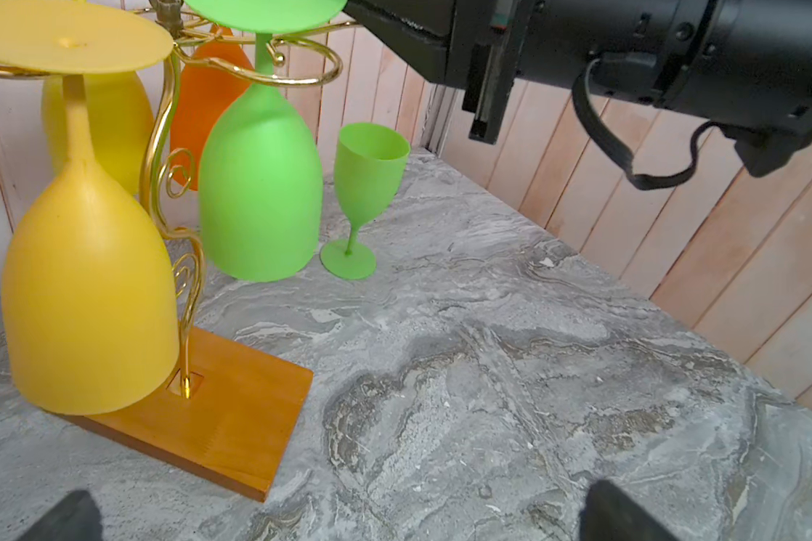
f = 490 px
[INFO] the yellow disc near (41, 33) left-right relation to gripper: left
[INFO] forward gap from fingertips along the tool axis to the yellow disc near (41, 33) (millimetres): 124
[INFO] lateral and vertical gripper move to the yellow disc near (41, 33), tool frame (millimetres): left: 107, up: 68
